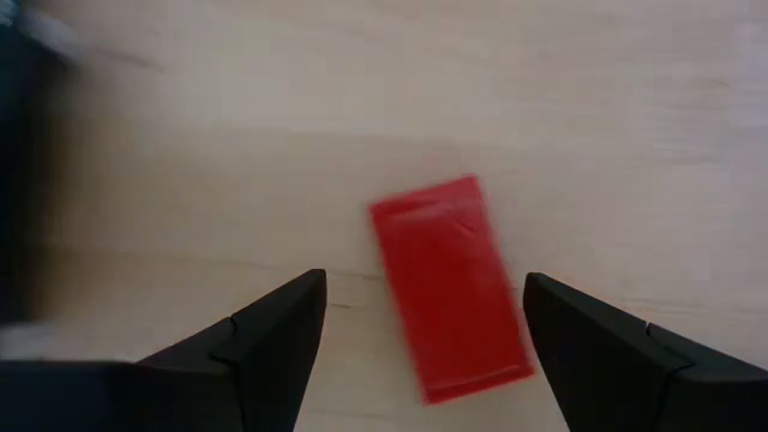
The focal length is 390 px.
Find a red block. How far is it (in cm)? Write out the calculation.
Pixel: (449, 282)
Endpoints: (422, 190), (481, 389)
Size in the image = √((481 - 422)² + (389 - 190)²) = 208 px
True size ≈ 6.6 cm
Depth = focal length · true size / size in the image = 390 · 6.6 / 208 = 12.4 cm
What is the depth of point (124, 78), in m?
0.138
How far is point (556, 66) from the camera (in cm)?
13.1
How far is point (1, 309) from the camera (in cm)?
13.0
